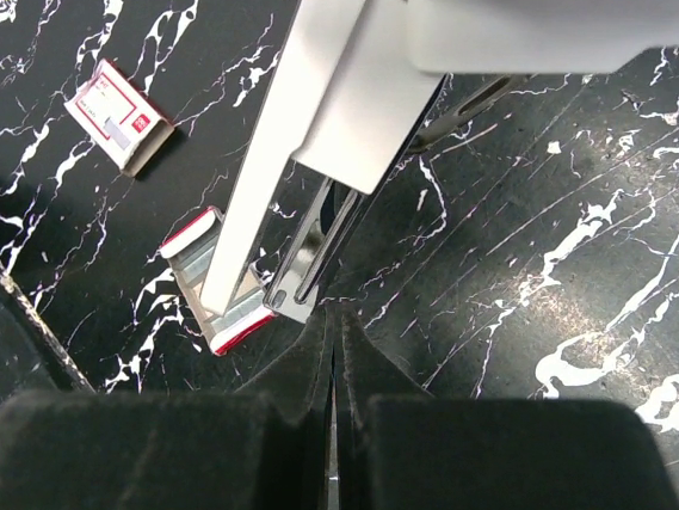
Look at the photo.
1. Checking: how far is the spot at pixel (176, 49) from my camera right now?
Roughly 286 millimeters
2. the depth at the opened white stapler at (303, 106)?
Roughly 87 millimeters
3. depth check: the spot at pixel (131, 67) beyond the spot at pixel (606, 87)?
Yes
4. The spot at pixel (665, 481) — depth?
Roughly 30 millimeters
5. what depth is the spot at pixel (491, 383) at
Roughly 208 millimeters
